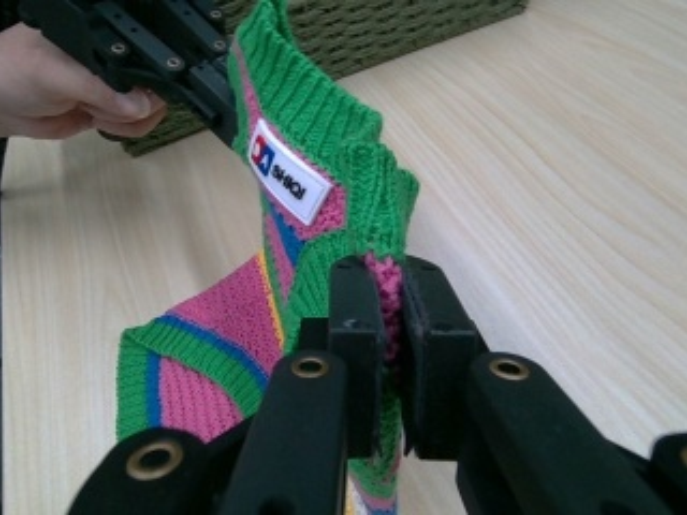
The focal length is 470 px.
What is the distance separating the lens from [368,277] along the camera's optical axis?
0.094 m

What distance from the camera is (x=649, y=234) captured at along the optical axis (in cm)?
27.4

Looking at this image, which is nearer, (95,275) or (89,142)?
(95,275)

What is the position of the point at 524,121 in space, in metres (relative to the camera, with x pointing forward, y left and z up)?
(0.343, -0.133, 0.100)

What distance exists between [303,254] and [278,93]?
0.050 meters

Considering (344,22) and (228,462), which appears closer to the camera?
(228,462)

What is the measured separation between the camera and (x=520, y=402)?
0.062 m

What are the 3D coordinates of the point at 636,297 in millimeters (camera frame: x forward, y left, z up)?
(252, -157, -21)

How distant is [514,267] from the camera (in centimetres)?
27.2

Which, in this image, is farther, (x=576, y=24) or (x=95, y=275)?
(x=576, y=24)

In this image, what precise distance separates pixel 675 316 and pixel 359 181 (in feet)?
0.710

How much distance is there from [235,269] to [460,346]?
0.239 meters

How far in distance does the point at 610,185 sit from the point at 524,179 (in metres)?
0.052

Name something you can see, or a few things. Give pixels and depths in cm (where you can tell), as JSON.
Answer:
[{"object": "striped knit sweater", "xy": [235, 322]}, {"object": "small white label", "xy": [290, 174], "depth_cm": 14.0}]

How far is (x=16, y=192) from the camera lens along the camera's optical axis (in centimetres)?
37.0

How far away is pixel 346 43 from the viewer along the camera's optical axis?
38.0cm

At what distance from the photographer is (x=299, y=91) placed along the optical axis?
0.134m

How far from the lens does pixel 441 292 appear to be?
88 mm
